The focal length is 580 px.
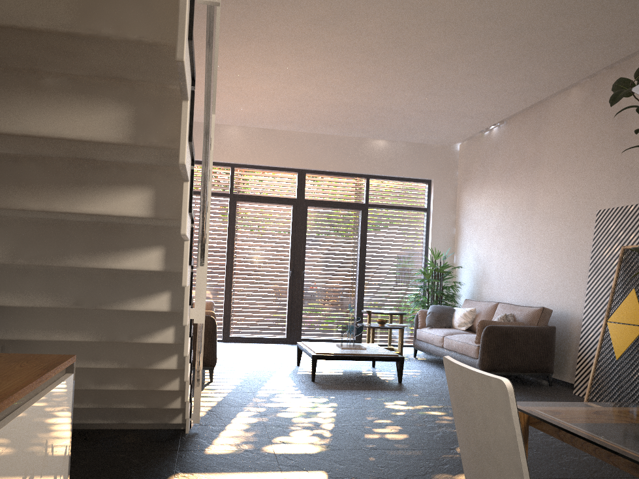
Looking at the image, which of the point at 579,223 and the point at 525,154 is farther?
the point at 525,154

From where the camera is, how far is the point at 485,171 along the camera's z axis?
910cm

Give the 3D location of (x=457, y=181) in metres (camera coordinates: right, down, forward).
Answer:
(2.39, -1.00, 10.10)

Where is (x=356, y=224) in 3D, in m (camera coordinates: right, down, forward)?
(0.63, -0.25, 9.89)

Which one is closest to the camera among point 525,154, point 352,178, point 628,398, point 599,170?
point 628,398

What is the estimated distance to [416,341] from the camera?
27.9ft

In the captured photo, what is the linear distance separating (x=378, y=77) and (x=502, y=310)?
130 inches

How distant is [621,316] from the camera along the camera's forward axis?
5578 mm

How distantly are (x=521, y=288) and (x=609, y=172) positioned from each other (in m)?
2.11

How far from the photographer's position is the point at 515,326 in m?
6.55

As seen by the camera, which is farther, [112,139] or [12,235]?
[12,235]

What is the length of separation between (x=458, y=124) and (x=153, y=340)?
265 inches

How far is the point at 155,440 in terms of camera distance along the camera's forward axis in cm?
378

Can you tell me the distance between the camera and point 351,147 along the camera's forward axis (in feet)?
32.0

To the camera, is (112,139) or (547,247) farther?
(547,247)

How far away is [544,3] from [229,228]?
234 inches

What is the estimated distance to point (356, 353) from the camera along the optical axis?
6.37m

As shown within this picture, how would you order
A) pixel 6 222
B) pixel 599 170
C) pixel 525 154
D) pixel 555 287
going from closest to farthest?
pixel 6 222 → pixel 599 170 → pixel 555 287 → pixel 525 154

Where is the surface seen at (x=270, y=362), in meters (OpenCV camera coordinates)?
(-0.63, 1.59, 7.39)

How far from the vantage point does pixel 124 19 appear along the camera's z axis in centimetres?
129

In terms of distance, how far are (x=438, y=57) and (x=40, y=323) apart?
4746 mm

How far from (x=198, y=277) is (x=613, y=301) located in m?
4.66

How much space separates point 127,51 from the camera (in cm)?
136
